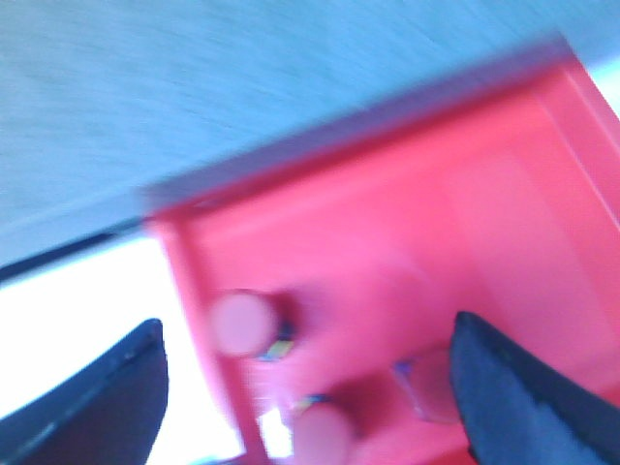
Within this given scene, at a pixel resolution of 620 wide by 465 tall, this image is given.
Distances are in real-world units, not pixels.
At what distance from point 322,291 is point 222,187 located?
0.101 m

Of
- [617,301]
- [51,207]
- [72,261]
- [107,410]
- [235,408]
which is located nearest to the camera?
[107,410]

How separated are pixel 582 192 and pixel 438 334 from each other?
145 millimetres

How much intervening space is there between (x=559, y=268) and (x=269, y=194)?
0.687 feet

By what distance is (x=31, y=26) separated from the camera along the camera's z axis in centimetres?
30.4

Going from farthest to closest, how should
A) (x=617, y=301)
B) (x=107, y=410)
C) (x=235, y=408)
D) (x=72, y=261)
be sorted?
(x=72, y=261)
(x=617, y=301)
(x=235, y=408)
(x=107, y=410)

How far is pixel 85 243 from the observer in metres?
0.363

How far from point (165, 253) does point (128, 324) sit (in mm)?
64

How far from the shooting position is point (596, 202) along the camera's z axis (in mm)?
338

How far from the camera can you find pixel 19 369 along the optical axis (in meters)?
0.342

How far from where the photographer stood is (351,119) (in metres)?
0.281

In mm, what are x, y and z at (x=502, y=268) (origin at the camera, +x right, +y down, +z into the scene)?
(135, 33, 331)

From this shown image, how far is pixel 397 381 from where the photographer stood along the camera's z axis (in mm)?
318

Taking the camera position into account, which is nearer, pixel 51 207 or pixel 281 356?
pixel 51 207

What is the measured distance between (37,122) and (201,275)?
13.8 centimetres

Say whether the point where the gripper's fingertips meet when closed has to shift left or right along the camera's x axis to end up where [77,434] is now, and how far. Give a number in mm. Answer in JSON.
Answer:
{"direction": "left", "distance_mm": 37}

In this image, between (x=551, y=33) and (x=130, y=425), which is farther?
(x=551, y=33)

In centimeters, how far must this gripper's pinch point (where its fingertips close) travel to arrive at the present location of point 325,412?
14.6

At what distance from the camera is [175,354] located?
1.104ft

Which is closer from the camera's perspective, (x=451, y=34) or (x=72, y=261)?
(x=451, y=34)

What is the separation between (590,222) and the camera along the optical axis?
1.099 ft

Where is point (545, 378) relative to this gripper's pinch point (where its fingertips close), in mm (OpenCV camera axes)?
(39, -5, -33)

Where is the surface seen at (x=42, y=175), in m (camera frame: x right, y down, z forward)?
(-0.151, -0.026, 0.275)

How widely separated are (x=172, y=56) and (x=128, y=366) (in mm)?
241

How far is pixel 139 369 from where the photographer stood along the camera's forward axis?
3.75 inches

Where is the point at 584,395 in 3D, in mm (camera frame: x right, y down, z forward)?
(45, 28, 78)

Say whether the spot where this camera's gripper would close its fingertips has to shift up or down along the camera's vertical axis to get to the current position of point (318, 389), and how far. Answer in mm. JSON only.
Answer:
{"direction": "down", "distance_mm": 81}
